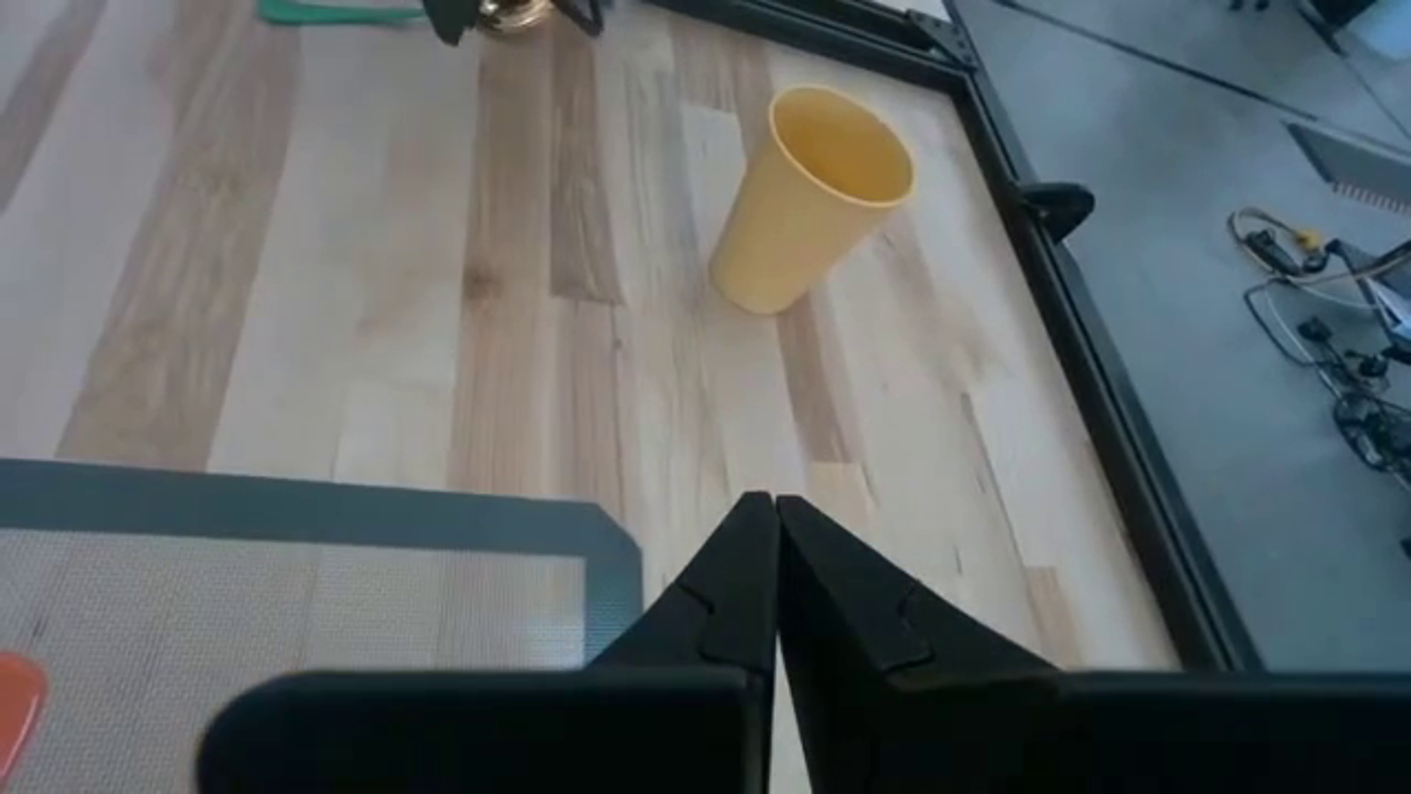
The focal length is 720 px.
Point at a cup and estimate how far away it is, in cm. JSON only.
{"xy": [821, 208], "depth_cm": 33.5}
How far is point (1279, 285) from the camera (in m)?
2.794
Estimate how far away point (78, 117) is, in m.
0.322
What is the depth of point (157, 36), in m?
0.359
